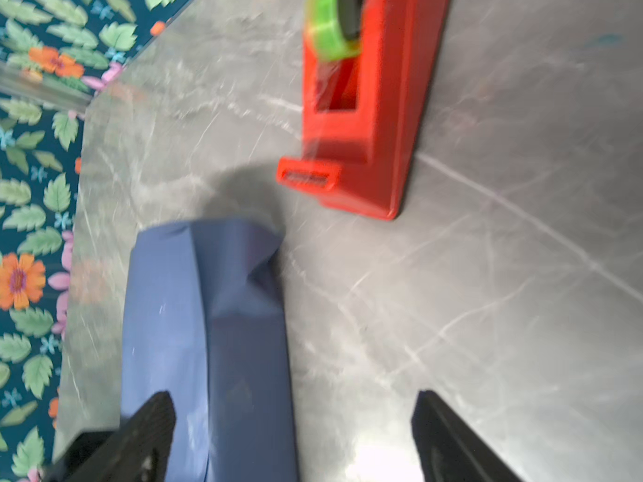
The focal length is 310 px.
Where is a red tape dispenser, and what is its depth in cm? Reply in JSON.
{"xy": [378, 1], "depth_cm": 14.9}
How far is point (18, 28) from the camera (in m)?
0.53
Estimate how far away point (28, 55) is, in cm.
59.2
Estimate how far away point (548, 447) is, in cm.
14.5
